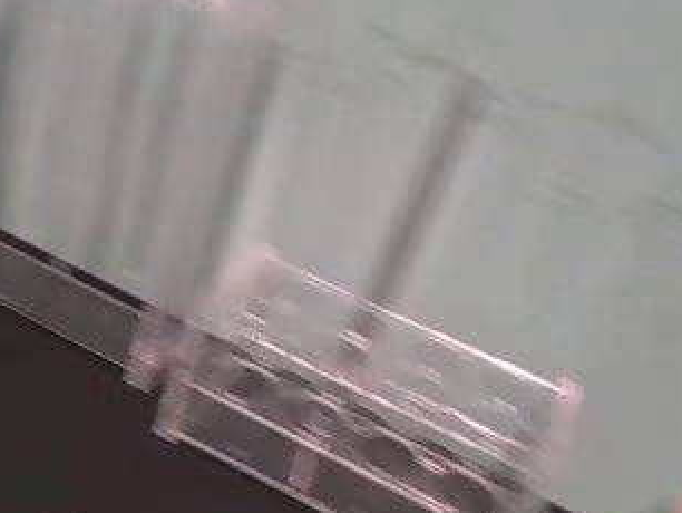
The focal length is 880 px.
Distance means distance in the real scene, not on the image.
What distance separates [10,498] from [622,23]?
30.7 cm

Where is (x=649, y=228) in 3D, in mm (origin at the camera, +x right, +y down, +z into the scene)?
(129, -12, 391)

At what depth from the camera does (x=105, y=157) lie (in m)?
0.46

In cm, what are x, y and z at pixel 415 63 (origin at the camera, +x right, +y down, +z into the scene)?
(3.2, -8.6, 40.1)

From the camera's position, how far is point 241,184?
44.8 centimetres

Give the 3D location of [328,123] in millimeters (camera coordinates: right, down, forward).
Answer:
(-7, -63, 423)

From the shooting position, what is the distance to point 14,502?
32.4 cm

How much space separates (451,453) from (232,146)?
0.19 meters

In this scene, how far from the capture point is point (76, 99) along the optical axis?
45.5cm

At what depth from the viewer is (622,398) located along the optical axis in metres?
0.42

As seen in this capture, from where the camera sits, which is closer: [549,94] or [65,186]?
[549,94]

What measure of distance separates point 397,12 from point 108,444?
0.751 feet

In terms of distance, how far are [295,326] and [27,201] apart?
175mm

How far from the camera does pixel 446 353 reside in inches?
16.85

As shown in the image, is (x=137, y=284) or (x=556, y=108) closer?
(x=556, y=108)

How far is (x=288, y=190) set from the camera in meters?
0.44

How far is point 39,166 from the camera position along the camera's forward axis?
479mm

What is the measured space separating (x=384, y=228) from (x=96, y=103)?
0.540 feet

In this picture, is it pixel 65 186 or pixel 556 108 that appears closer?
pixel 556 108

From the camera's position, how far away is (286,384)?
0.44m

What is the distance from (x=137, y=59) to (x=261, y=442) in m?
0.20
